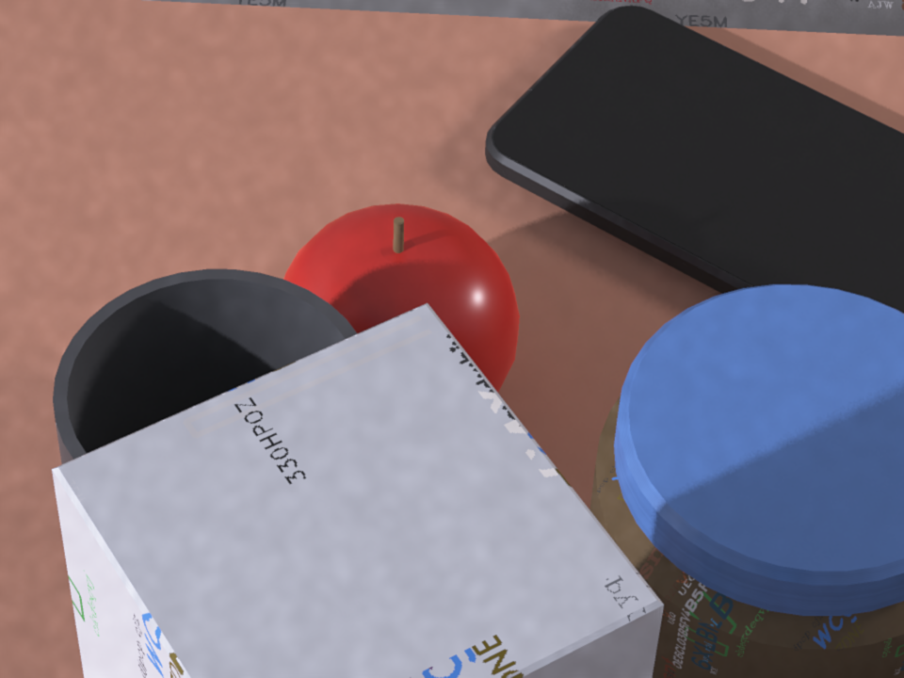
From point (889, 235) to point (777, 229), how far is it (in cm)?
3.0

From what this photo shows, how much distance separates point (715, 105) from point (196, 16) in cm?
15.4

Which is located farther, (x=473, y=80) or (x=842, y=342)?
(x=473, y=80)

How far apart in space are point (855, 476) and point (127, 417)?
17.0 centimetres

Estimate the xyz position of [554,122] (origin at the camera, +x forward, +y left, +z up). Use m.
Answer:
(0.702, -0.028, 0.060)

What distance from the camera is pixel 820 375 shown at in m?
0.533

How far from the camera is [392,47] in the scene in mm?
732

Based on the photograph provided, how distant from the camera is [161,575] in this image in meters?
0.381

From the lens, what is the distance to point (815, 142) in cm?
70.0

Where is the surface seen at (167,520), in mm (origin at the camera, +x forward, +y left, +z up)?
(387, 44, -28)

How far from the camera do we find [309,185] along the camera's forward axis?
2.282 feet

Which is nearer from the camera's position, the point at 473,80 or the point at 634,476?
the point at 634,476

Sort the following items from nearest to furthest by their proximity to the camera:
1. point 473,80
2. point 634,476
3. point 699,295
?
point 634,476
point 699,295
point 473,80

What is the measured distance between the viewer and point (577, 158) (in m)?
0.694

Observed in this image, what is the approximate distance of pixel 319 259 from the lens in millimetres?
610

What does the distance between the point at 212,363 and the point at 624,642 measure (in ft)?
0.713

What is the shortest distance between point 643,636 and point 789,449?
143mm

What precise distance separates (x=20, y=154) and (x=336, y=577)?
13.62 inches

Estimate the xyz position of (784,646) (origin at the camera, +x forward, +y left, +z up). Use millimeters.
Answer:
(513, -68, -62)

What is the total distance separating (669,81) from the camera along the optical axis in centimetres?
71.4

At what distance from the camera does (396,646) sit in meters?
0.374

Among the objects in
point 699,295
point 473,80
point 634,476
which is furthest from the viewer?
point 473,80

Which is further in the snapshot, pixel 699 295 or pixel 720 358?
pixel 699 295
